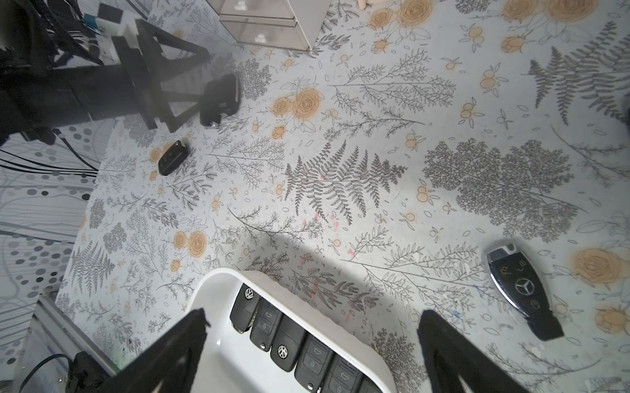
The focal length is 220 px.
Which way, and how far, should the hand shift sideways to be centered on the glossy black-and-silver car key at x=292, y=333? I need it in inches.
Left 0.9 inches.
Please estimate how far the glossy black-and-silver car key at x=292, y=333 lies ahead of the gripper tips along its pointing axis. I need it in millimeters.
100 millimeters.
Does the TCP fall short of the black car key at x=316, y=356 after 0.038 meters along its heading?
Yes.
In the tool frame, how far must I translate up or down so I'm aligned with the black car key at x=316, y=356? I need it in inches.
Down 6.5 inches.
